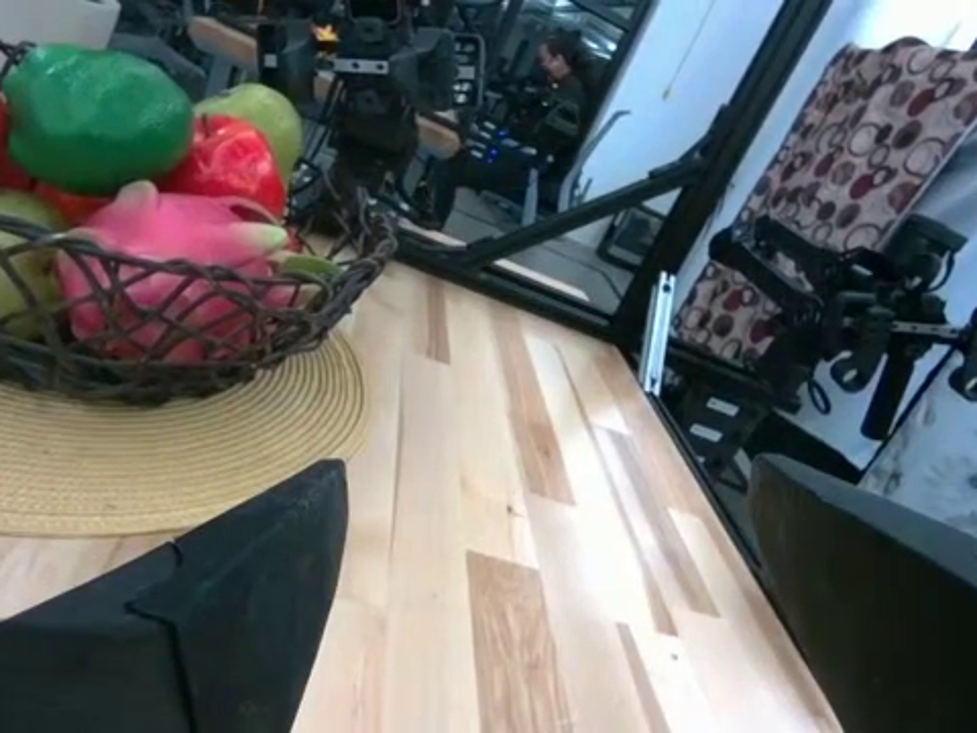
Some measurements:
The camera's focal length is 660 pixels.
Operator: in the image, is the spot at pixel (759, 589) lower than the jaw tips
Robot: yes
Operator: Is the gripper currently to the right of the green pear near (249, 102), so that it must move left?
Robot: yes
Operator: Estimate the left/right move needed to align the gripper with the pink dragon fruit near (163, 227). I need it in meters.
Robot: left by 0.158 m
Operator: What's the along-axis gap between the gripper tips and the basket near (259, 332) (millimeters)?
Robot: roughly 211 mm
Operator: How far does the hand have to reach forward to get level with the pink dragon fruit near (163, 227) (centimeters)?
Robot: roughly 20.5 cm
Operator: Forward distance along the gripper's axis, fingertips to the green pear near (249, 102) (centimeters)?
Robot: roughly 37.6 cm
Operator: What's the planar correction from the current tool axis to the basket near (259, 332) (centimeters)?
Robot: left by 12.3 cm, then down by 3.6 cm
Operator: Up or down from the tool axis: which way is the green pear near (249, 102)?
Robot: up
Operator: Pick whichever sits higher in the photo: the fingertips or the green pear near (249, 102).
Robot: the green pear near (249, 102)
